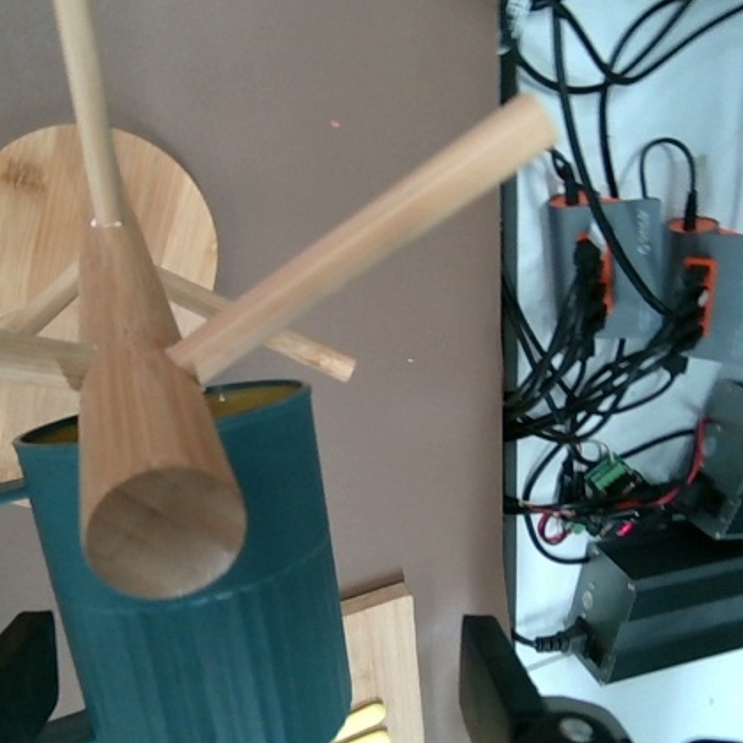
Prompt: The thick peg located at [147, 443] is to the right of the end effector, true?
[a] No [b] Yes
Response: [a]

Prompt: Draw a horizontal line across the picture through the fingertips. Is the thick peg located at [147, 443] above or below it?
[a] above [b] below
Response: [a]

